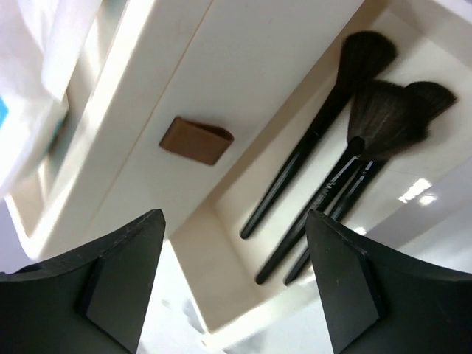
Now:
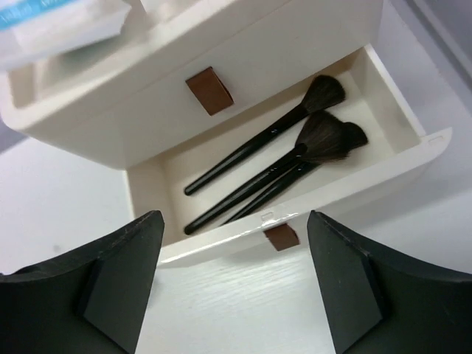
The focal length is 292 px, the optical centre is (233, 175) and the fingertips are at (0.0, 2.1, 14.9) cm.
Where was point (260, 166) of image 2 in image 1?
[314, 182]
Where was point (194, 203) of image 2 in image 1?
[257, 244]
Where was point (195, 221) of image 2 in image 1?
[264, 267]
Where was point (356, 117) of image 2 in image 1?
[424, 70]
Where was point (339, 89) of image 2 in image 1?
[383, 45]
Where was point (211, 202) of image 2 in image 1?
[274, 240]
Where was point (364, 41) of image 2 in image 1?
out of view
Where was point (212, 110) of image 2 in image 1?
[210, 160]
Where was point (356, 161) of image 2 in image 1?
[446, 134]
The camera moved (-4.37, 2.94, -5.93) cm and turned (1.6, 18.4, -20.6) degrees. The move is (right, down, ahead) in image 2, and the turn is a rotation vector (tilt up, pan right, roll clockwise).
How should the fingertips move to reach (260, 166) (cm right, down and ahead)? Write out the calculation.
Same point in image 1: (314, 182)
Lens distortion: small
With the camera's turn undone = (314, 182) rotated by (-1.6, -18.4, 20.6) degrees = (211, 200)
Shift in x = 211 − 260 = -49 px
Pixels from centre = 211 − 233 = -22 px
Depth = (focal length × move right − pixels from centre × move ahead) ÷ shift = (292 × (-4.37) − (-22) × (-5.93)) ÷ (-49) = (-1276.04 − 130.46) ÷ (-49) = -1406.5 ÷ (-49) = 28.7 cm
Right of the camera = (x − centre x) × depth ÷ focal length = (260 − 233) × 28.7 ÷ 292 = 2.7 cm
Down from the camera = (y − centre y) × depth ÷ focal length = (166 − 175) × 28.7 ÷ 292 = -0.9 cm
From the fingertips = (right, down, depth) − fingertips = (2.7, -0.9, 28.7) − (0.0, 2.1, 14.9) = (2.7, -3.0, 13.8) cm
Between the fingers? no
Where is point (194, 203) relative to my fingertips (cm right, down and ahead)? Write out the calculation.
Same point in image 1: (257, 244)
Lens distortion: small
With the camera's turn undone = (257, 244) rotated by (-1.6, -18.4, 20.6) degrees = (135, 242)
Shift in x = 135 − 194 = -59 px
Pixels from centre = 135 − 233 = -98 px
Depth = (focal length × move right − pixels from centre × move ahead) ÷ shift = (292 × (-4.37) − (-98) × (-5.93)) ÷ (-59) = (-1276.04 − 581.14) ÷ (-59) = -1857.18 ÷ (-59) = 31.5 cm
Right of the camera = (x − centre x) × depth ÷ focal length = (194 − 233) × 31.5 ÷ 292 = -4.2 cm
Down from the camera = (y − centre y) × depth ÷ focal length = (203 − 175) × 31.5 ÷ 292 = 3.0 cm
From the fingertips = (right, down, depth) − fingertips = (-4.2, 3.0, 31.5) − (0.0, 2.1, 14.9) = (-4.2, 0.9, 16.6) cm
Between the fingers? no
